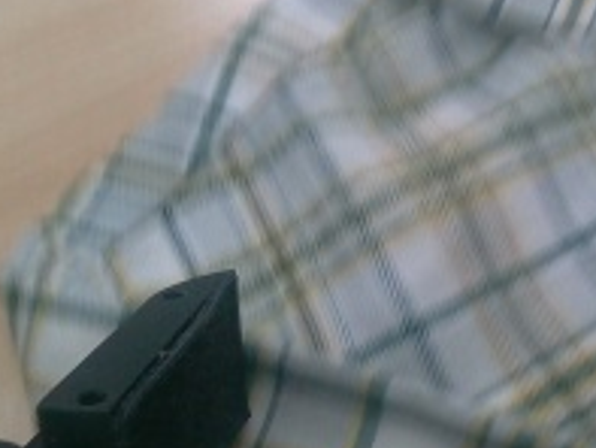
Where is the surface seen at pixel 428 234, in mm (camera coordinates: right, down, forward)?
(25, 2, 123)

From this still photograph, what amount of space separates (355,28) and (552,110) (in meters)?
0.048

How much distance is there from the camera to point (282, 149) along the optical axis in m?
0.139

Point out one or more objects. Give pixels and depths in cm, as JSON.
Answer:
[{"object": "plaid fabric", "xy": [573, 183], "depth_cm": 12.2}]

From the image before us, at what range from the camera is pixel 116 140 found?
0.148m

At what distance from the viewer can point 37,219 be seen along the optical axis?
0.464 feet

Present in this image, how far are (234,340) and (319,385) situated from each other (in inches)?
1.01

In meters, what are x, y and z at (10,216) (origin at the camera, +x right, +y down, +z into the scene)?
(-0.055, -0.001, 0.143)

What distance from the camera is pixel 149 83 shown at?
15.4 cm

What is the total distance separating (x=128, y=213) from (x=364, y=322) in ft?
0.173

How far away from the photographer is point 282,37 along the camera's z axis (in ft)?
0.505

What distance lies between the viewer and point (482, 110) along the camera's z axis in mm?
134

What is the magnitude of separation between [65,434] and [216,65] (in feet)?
0.337

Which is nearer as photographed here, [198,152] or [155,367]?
[155,367]

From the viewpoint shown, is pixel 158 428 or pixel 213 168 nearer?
pixel 158 428

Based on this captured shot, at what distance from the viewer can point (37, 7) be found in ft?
0.564

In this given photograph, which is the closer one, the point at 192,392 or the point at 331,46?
the point at 192,392

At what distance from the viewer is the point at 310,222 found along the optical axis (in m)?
0.129
